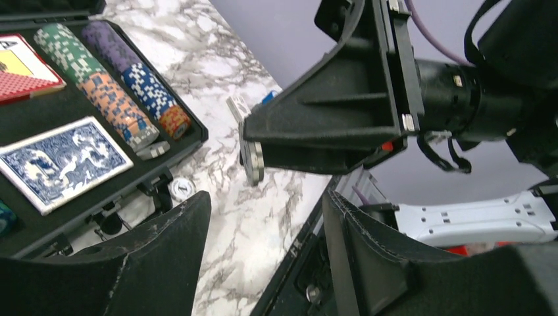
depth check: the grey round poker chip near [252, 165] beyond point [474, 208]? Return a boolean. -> False
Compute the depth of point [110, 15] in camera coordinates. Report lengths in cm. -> 45.2 centimeters or so.
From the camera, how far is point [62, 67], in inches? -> Close to 12.0 inches.
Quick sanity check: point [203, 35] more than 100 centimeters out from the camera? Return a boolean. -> False
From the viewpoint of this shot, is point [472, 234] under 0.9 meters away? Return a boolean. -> True
